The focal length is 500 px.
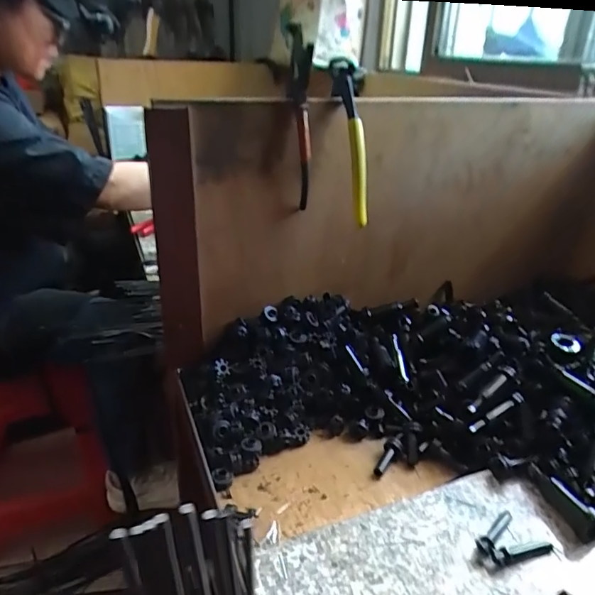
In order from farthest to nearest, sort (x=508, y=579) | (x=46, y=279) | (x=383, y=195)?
(x=46, y=279)
(x=383, y=195)
(x=508, y=579)

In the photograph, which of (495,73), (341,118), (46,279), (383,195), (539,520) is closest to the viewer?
(539,520)

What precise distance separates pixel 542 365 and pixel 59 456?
4.618 feet

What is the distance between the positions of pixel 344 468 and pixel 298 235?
0.250 m

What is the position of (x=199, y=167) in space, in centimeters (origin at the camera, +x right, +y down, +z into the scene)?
(-9.5, -12.6, 48.1)

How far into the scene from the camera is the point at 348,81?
494 mm

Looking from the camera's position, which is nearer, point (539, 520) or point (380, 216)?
point (539, 520)

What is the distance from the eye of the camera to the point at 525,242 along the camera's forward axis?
69.8 centimetres

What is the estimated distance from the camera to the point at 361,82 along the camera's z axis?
127.9cm

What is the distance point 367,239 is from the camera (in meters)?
0.562

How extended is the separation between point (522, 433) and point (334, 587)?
0.737 ft

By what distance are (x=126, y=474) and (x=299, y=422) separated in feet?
2.910

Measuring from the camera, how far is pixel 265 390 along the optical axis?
1.603 ft

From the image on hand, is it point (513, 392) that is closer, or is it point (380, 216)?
point (513, 392)

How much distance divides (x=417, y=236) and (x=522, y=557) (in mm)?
366

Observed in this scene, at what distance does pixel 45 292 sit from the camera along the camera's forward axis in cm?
103.8

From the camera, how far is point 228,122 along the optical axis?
1.473ft

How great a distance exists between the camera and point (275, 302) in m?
0.585

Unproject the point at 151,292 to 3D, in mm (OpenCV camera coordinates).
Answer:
(-214, -7, 727)

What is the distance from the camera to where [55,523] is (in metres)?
1.210

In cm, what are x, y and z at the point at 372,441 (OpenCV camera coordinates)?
(7.4, 14.4, 49.2)

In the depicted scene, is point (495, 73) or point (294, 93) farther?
point (495, 73)

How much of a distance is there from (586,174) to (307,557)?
62.1 centimetres
